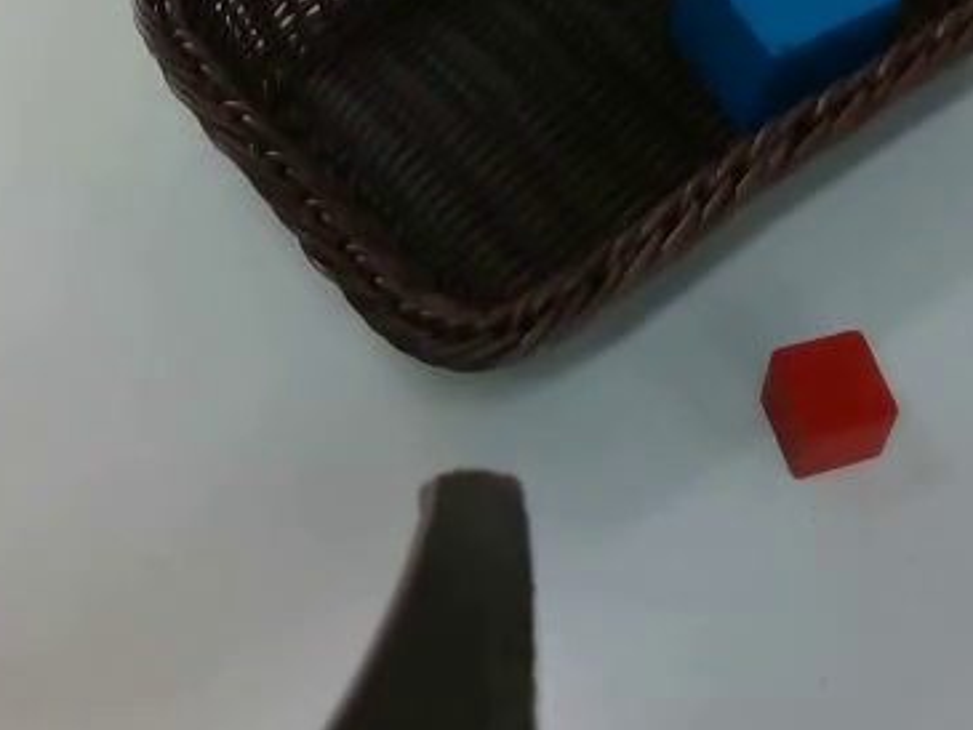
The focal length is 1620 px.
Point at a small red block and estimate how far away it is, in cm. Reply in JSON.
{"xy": [830, 406], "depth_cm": 46.8}
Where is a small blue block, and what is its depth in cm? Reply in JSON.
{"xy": [790, 6], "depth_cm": 50.5}
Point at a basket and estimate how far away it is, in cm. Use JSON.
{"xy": [438, 73], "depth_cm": 56.7}
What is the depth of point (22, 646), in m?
0.468
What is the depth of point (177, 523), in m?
0.487
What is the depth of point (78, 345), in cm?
52.3
